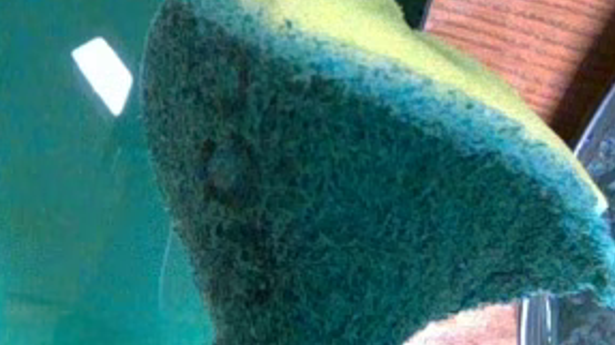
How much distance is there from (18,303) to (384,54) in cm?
22.8

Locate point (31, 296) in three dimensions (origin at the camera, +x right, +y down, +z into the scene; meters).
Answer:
(-0.101, 0.045, 0.254)

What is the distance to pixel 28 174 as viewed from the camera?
0.23 meters

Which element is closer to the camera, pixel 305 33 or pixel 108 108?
pixel 305 33

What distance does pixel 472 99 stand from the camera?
0.07 metres

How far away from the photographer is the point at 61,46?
20.8 centimetres

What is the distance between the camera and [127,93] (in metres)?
0.22

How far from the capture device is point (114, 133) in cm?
22.5

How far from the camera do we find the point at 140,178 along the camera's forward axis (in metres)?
0.23

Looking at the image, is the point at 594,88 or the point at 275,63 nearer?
the point at 275,63

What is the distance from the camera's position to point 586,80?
23.3cm

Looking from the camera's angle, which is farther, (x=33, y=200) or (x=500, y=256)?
(x=33, y=200)

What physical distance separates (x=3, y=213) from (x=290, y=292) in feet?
0.64

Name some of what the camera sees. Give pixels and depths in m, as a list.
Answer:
- sponge (352,200): 0.067 m

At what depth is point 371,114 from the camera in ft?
0.21

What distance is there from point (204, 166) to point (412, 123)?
0.02 meters

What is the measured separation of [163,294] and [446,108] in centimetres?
21.2

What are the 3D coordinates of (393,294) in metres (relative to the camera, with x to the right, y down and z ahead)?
(0.008, 0.012, 0.071)
